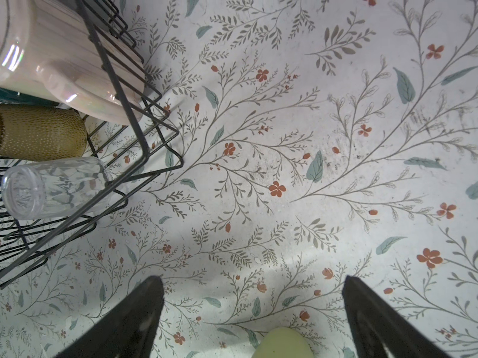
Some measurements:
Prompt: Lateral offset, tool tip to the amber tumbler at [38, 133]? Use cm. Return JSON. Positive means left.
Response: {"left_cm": 26.0}

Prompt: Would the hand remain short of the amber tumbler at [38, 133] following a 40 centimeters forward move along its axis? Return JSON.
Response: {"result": false}

